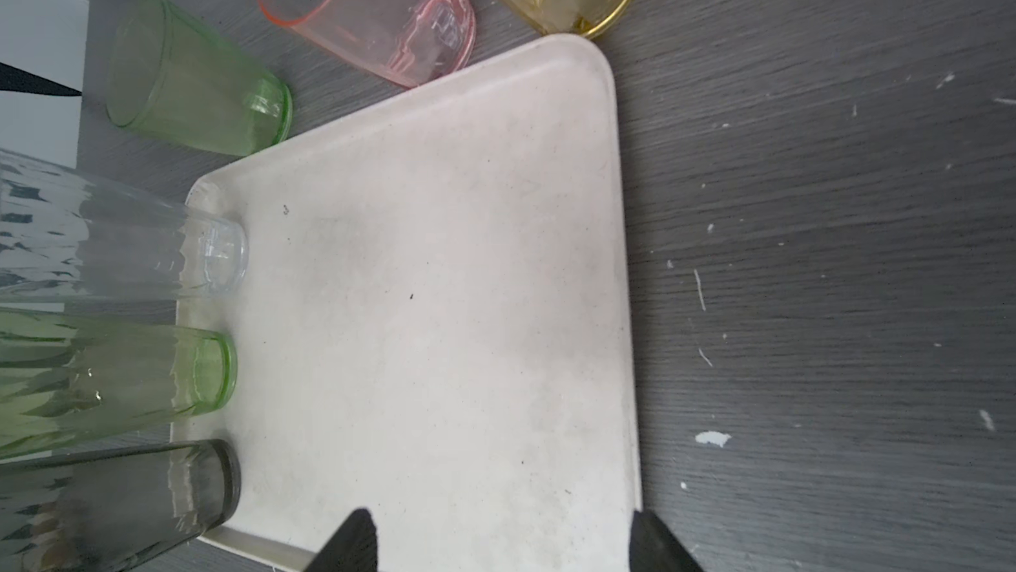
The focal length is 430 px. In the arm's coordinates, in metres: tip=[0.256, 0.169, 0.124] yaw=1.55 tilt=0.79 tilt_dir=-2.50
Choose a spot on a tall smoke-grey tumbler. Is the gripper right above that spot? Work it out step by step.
Tall smoke-grey tumbler: at (64, 524)
Spot straight below the gripper: (649, 440)
Error right in the picture ≈ -0.280 m
Error up in the picture ≈ -0.054 m
Picture right, in the arm's axes = (cos(yaw), sin(yaw)) = (cos(1.55), sin(1.55)) = (0.021, 1.000)
Picture up, in the arm's axes = (-sin(yaw), cos(yaw)) = (-1.000, 0.021)
Move = error right · picture right + error up · picture up = -0.280 · (0.021, 1.000) + (-0.054) · (-1.000, 0.021) = (0.048, -0.281) m
Target = tip + move = (0.256, 0.169) + (0.048, -0.281) = (0.304, -0.112) m
Distance to move = √(0.048² + (-0.281)²) = 0.285 m
Lined up (within 0.02 m)? 0.285 ≥ 0.02, so no
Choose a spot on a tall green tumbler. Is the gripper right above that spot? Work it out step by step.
Tall green tumbler: at (78, 382)
Spot straight below the gripper: (649, 440)
Error right in the picture ≈ -0.289 m
Error up in the picture ≈ 0.015 m
Picture right, in the arm's axes = (cos(yaw), sin(yaw)) = (cos(1.55), sin(1.55)) = (0.021, 1.000)
Picture up, in the arm's axes = (-sin(yaw), cos(yaw)) = (-1.000, 0.021)
Move = error right · picture right + error up · picture up = -0.289 · (0.021, 1.000) + 0.015 · (-1.000, 0.021) = (-0.021, -0.289) m
Target = tip + move = (0.256, 0.169) + (-0.021, -0.289) = (0.235, -0.120) m
Distance to move = √((-0.021)² + (-0.289)²) = 0.290 m
Lined up (within 0.02 m)? 0.290 ≥ 0.02, so no
